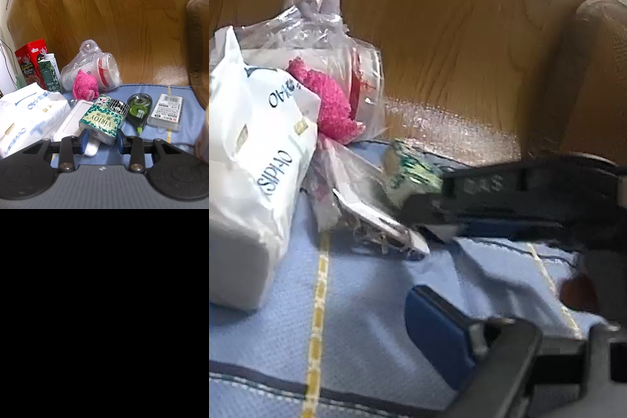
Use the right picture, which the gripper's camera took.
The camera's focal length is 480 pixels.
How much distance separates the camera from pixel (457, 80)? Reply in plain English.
Approximately 524mm.
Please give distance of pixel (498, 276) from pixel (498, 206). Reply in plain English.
The distance is about 98mm.
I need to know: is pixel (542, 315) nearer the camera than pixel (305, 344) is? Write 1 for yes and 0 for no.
0
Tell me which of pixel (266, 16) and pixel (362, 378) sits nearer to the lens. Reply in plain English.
Pretty sure it's pixel (362, 378).
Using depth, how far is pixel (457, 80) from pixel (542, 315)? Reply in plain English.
323mm
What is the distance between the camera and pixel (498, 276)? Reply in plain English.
Around 301mm.
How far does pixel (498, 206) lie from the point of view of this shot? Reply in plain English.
The depth is 214mm.
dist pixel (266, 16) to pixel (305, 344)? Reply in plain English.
Close to 386mm.
